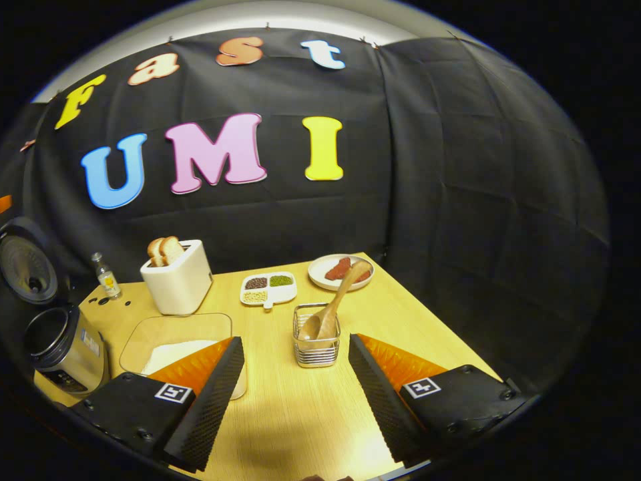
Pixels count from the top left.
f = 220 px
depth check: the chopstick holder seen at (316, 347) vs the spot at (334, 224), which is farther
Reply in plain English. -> That's the spot at (334, 224).
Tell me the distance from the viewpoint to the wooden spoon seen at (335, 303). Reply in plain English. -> Roughly 34.7 cm.
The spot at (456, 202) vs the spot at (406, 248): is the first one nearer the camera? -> Yes.
